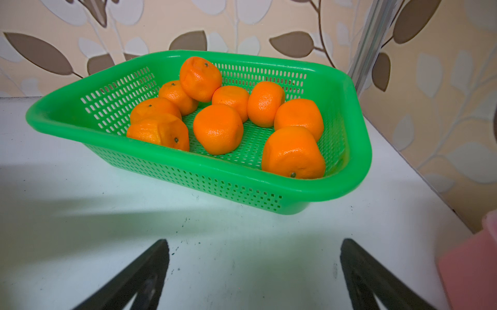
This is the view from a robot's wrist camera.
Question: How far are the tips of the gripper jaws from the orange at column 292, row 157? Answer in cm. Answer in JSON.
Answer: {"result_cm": 10.9}

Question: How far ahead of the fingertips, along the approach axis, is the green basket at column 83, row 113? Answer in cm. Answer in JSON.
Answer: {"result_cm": 17.8}

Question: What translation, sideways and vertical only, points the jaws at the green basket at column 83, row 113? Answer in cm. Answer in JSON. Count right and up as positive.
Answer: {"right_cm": -24.1, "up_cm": 2.3}

